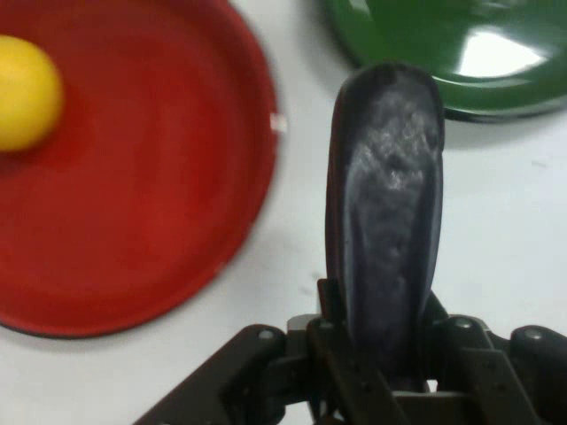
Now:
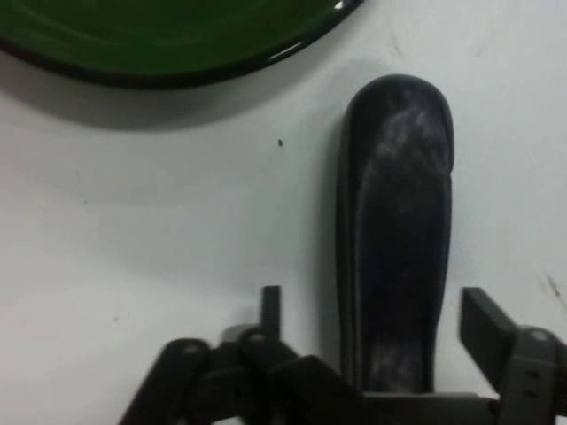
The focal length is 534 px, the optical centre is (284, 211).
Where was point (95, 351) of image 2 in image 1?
hidden
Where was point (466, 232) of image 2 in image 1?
out of view
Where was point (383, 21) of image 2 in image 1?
out of view
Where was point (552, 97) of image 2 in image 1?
out of view
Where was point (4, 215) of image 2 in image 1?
hidden
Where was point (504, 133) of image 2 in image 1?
out of view
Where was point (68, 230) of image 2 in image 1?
hidden
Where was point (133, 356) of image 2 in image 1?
hidden
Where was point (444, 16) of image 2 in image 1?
out of view
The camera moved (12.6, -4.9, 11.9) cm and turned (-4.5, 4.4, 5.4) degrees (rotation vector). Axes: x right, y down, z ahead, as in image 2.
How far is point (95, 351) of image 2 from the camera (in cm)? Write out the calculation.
Same point in image 1: hidden, so can't triangulate
Depth ≈ 23.1 cm
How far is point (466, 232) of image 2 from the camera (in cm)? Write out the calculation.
Same point in image 1: out of view, so can't triangulate
Depth ≈ 23.2 cm
